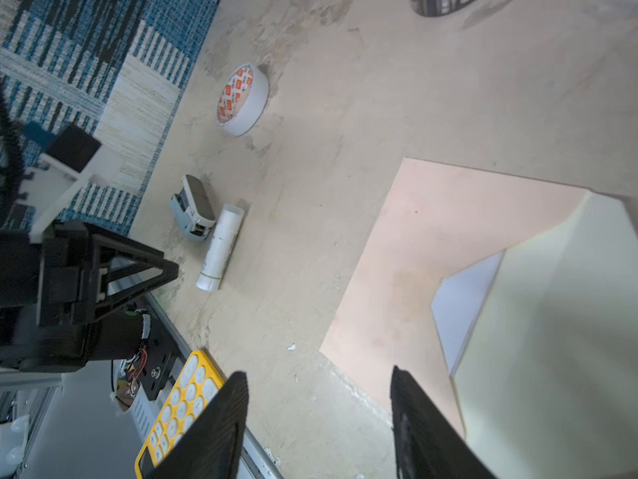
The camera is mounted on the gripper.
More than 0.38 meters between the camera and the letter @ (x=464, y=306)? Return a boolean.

False

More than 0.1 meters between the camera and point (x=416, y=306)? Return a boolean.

True

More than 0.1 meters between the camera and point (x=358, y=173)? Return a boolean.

True

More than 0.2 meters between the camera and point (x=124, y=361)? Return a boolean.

True

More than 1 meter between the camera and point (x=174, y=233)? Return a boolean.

False

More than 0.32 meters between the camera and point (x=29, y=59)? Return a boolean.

True

